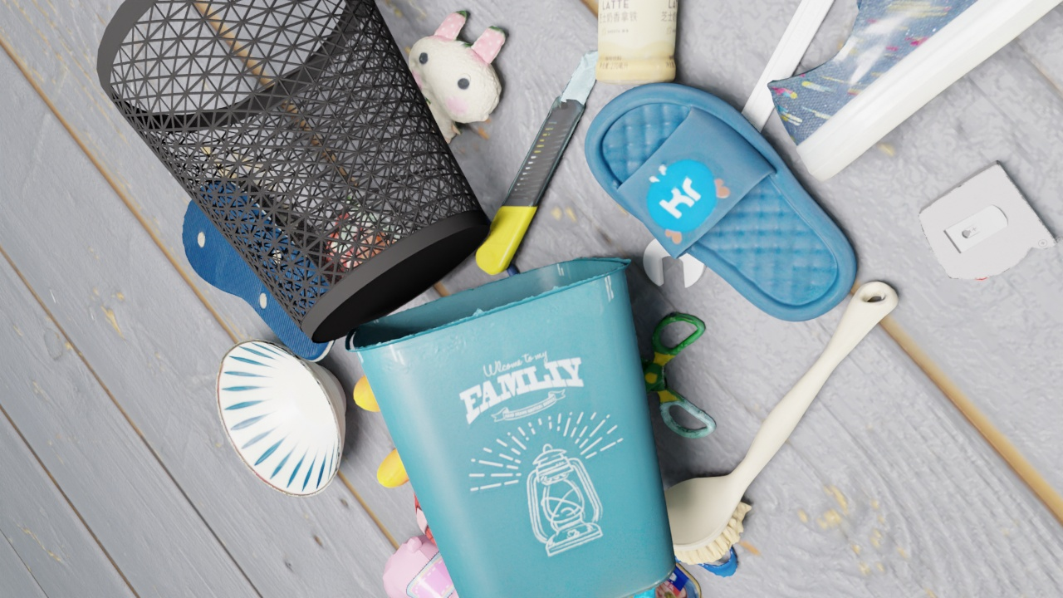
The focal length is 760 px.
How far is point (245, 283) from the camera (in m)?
0.74
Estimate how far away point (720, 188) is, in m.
0.49
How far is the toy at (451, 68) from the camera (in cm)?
62.2
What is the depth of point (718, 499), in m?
0.54
